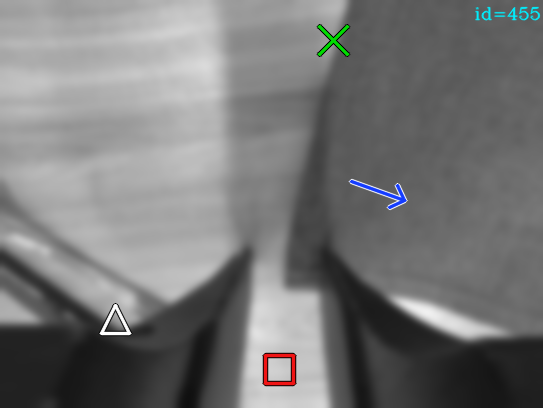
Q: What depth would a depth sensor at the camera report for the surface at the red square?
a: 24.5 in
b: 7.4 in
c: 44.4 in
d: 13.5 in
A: b
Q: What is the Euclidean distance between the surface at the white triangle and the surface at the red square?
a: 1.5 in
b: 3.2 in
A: b
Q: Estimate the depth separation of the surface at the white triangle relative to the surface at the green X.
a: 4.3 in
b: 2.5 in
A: b
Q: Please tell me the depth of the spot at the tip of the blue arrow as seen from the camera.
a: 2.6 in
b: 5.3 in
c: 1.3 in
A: b
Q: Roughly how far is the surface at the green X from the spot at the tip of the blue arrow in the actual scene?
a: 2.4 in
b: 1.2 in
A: a
